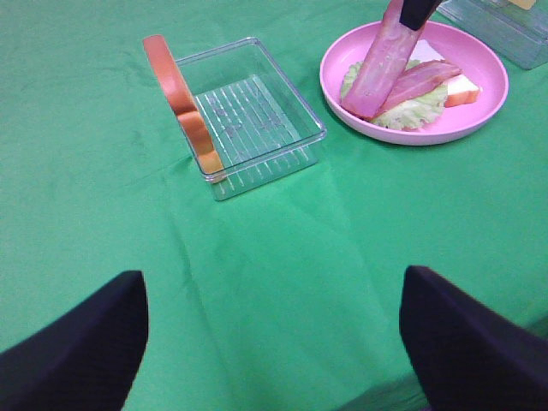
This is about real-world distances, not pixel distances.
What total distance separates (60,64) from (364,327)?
535 mm

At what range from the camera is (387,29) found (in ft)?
1.356

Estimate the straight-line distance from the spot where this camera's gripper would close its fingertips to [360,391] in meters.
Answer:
0.245

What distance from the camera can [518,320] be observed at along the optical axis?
1.138 feet

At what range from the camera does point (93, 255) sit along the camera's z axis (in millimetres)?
409

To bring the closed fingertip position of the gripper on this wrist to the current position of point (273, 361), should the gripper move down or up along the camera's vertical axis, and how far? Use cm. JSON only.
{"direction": "down", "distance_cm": 10.8}

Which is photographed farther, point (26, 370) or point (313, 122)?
point (313, 122)

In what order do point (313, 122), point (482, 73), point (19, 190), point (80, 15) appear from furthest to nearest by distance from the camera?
point (80, 15) → point (482, 73) → point (19, 190) → point (313, 122)

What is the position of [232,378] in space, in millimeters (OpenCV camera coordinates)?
(-31, 150, 333)

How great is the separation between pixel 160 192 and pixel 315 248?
17.6cm

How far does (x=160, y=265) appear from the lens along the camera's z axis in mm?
397

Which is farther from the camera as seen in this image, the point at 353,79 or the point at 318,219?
the point at 353,79

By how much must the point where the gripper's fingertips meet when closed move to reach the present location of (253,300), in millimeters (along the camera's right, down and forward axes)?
(-17, 68, 249)

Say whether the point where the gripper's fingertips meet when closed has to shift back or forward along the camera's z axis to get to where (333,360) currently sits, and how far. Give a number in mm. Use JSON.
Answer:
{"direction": "forward", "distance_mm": 215}

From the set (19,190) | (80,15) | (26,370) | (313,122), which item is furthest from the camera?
(80,15)

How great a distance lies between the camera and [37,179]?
473 millimetres

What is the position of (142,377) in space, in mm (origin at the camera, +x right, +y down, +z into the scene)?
(-103, 151, 339)

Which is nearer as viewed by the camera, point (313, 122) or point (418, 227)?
point (418, 227)

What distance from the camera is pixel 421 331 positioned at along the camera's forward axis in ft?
0.349

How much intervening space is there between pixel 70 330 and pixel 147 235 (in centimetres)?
34.5

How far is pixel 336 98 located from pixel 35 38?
1.555 ft

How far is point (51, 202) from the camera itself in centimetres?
45.3

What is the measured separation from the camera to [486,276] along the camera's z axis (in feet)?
1.215

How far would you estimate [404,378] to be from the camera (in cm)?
32.7

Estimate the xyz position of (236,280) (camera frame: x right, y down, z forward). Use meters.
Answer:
(-0.032, 0.085, 0.382)

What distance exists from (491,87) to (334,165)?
20.9 centimetres

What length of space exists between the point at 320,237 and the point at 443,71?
243mm
